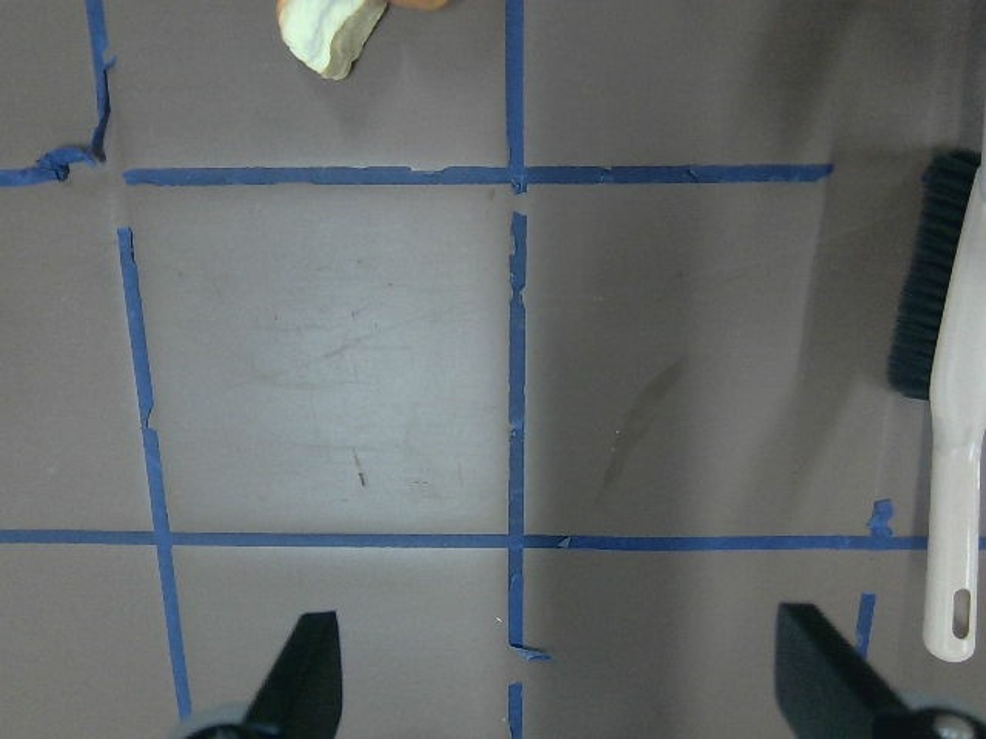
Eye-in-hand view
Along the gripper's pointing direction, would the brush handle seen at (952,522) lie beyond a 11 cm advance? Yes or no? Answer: Yes.
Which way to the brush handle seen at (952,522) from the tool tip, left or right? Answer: Right.
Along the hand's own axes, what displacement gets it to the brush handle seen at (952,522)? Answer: 23.6 cm right, 5.1 cm down, 22.9 cm forward.
